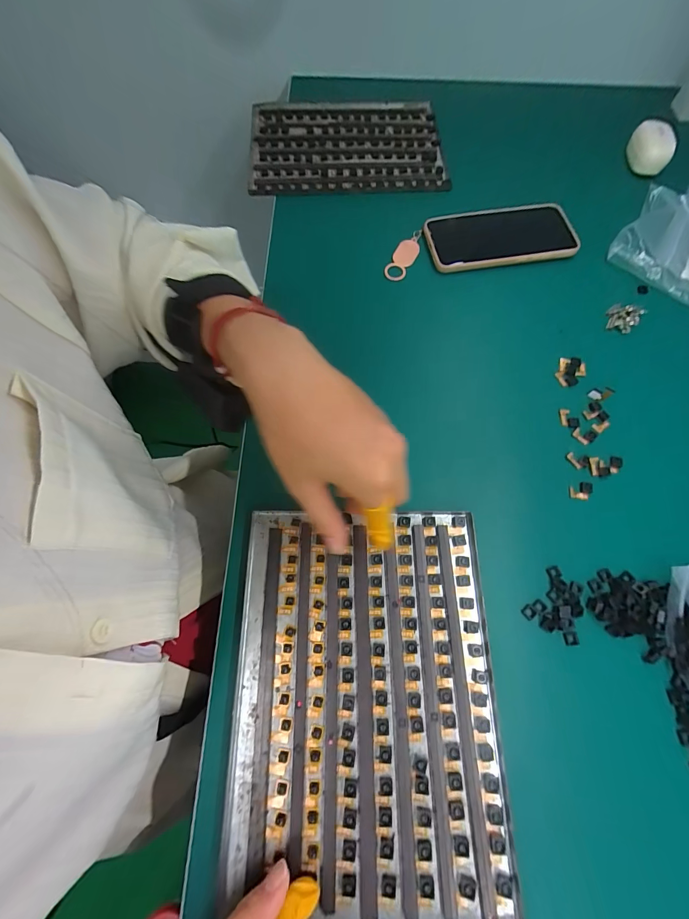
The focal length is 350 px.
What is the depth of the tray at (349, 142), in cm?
44.7
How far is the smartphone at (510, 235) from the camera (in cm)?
39.0
